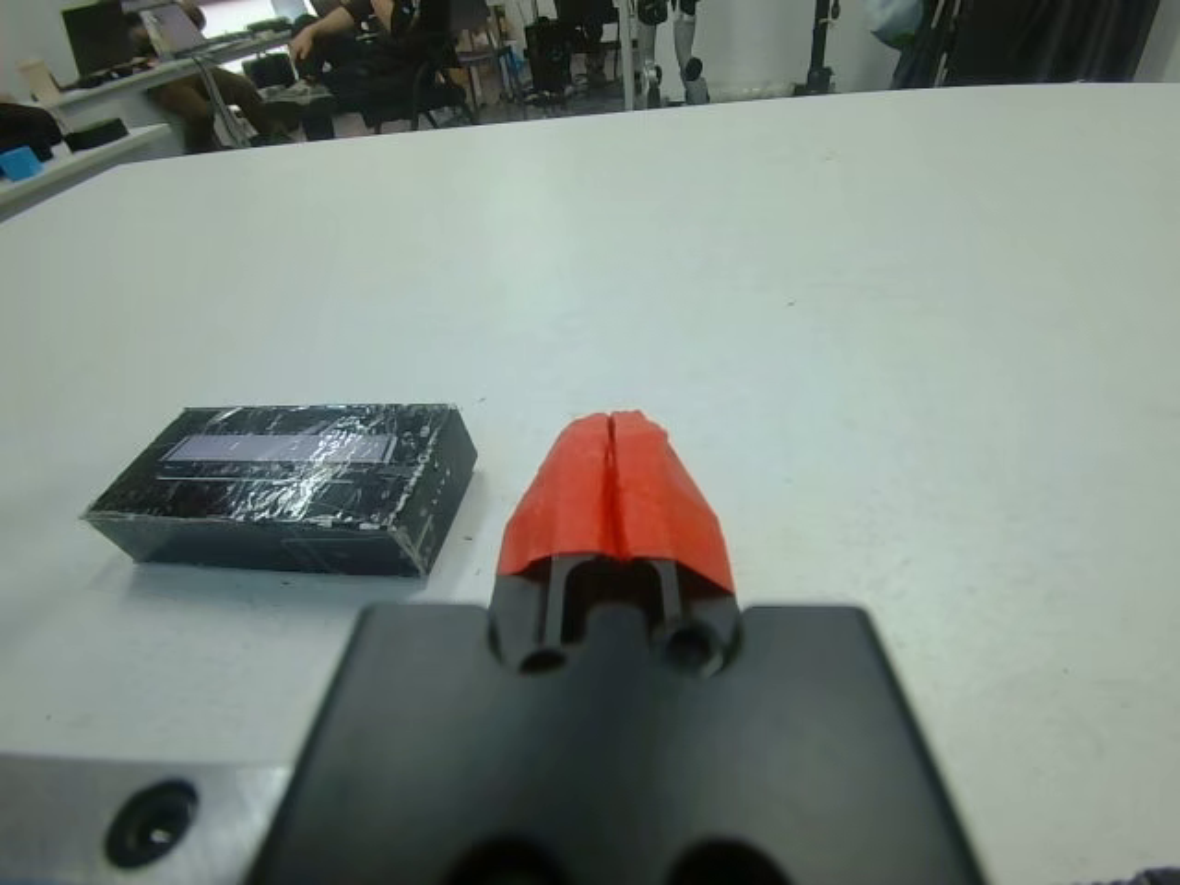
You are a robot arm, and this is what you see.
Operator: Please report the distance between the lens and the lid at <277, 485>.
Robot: 0.172 meters
